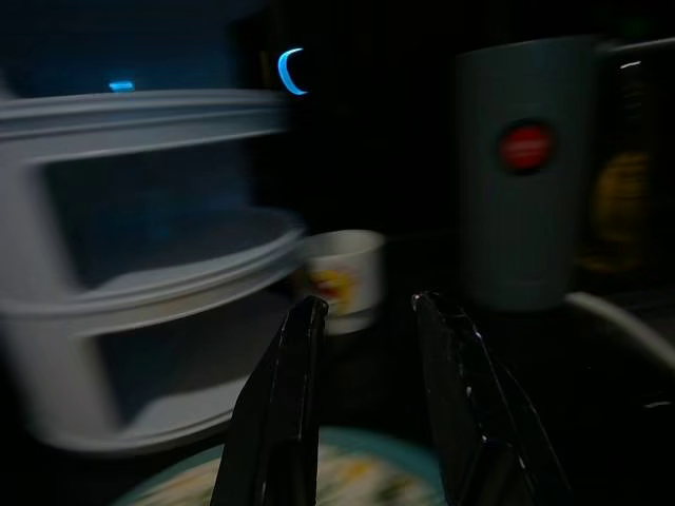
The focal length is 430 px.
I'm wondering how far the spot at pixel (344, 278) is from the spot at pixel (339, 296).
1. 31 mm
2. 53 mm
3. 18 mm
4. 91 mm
3
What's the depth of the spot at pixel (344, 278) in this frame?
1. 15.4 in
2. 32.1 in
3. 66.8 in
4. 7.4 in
1
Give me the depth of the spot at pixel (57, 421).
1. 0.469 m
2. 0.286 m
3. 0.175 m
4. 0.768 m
2
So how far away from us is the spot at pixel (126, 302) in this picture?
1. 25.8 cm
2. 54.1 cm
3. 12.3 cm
1
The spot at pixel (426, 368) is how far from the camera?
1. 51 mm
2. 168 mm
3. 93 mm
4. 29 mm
3
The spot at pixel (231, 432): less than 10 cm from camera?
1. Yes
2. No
1
